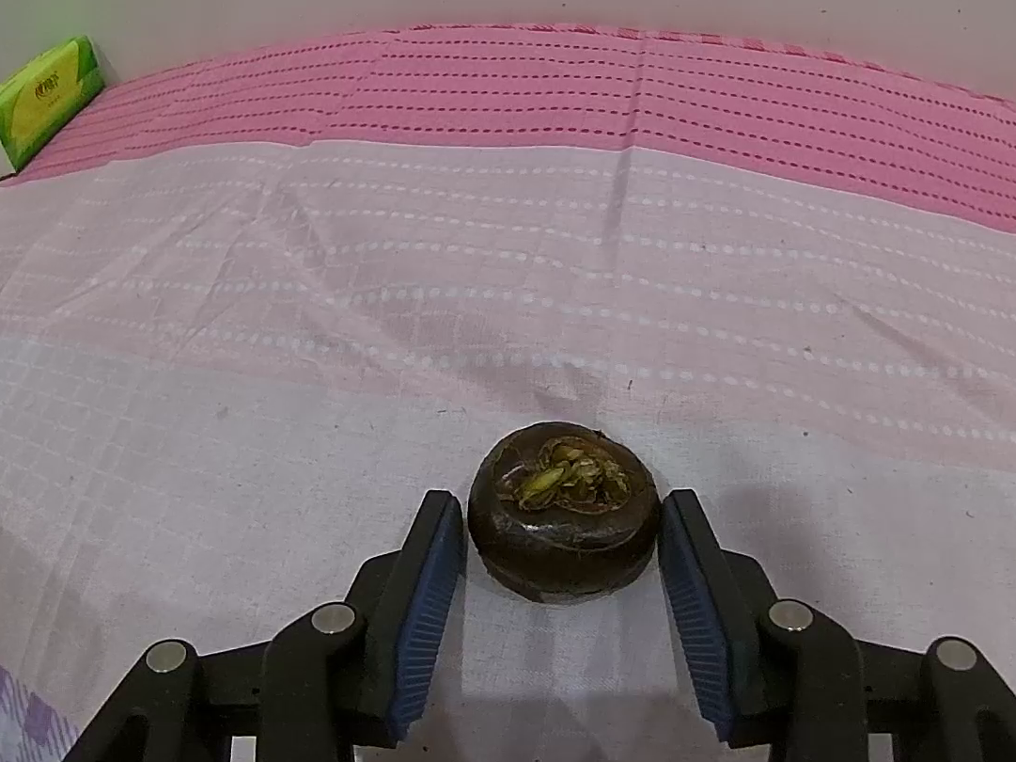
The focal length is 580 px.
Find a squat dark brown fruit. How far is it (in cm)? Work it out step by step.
Location: (560, 522)
Opposite edges: (466, 512), (659, 512)
Size in the image = 659 - 466 = 193 px
True size ≈ 3.8 cm
Distance = focal length * true size / size in the image = 580 * 3.8 / 193 = 11.4 cm
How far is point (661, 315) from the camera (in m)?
0.162
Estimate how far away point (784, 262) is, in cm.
17.6
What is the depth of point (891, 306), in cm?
16.4
